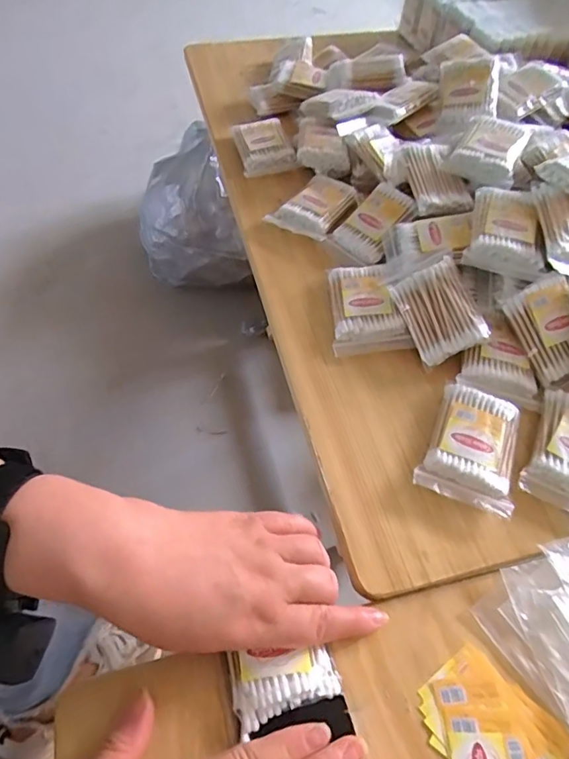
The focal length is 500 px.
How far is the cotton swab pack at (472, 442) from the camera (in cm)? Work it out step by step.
Opposite edges: (498, 397), (459, 501)
Physical size ≈ 7.8 cm
Size in the image = √((498 − 459)² + (501 − 397)²) = 111 px
Distance = focal length × physical size / size in the image = 500 × 7.8 / 111 = 35.1 cm
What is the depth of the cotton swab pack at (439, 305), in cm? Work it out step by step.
Opposite edges: (418, 270), (460, 352)
Physical size ≈ 7.5 cm
Size in the image = √((460 − 418)² + (352 − 270)²) = 92 px
Distance = focal length × physical size / size in the image = 500 × 7.5 / 92 = 40.8 cm
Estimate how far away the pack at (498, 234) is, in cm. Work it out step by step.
Opposite edges: (503, 189), (503, 276)
Physical size ≈ 7.2 cm
Size in the image = 276 − 189 = 87 px
Distance = focal length × physical size / size in the image = 500 × 7.2 / 87 = 41.4 cm
